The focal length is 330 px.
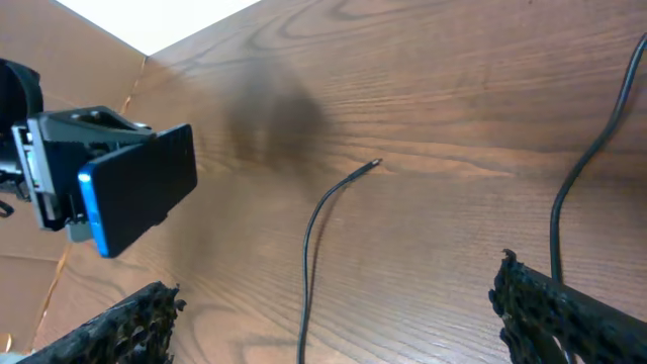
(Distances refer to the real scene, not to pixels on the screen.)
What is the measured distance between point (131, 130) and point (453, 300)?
0.978 feet

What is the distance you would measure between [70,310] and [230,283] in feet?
1.75

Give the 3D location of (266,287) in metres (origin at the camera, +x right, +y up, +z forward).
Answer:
(-0.063, -0.124, 0.380)

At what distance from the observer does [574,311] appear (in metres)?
0.07

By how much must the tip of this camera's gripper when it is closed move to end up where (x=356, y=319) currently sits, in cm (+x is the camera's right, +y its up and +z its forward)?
(3.3, -9.2, 20.6)

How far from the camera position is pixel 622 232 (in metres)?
0.21

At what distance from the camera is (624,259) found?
20.4 centimetres

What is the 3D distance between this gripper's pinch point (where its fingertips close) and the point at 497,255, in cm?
20.5

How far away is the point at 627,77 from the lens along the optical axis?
23.2cm

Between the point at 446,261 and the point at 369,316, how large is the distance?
8.5 cm

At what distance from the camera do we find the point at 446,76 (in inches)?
12.73

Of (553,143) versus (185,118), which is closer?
(553,143)

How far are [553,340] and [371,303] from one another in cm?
23.7

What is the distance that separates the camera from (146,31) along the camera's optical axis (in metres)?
0.82

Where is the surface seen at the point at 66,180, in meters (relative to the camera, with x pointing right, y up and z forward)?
(-0.218, 0.000, 0.279)

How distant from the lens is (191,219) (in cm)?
52.5

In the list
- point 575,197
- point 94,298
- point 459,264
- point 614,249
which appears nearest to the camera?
point 614,249

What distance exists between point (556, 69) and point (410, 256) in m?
0.19

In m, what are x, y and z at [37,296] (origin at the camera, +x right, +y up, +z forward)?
(-0.686, -0.282, 0.789)

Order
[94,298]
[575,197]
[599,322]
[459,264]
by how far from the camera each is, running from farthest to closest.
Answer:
1. [94,298]
2. [459,264]
3. [575,197]
4. [599,322]

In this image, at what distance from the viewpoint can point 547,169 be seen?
245mm

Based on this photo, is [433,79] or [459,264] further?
[433,79]

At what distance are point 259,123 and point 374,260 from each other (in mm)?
283

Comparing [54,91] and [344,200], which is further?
[54,91]

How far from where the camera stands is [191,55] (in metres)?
0.74

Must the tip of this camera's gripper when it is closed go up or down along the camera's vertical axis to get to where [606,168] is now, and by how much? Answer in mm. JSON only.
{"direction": "up", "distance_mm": 43}

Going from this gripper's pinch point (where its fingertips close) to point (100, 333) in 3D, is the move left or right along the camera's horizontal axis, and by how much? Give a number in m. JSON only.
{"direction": "left", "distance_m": 0.043}
